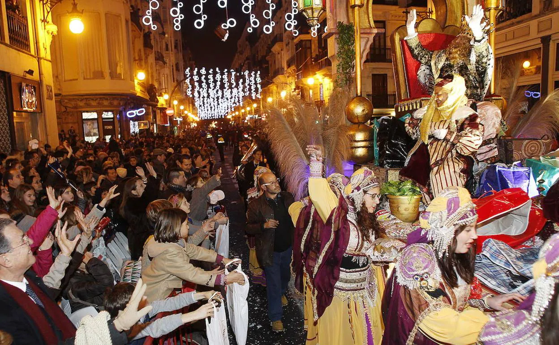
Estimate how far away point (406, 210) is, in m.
3.928
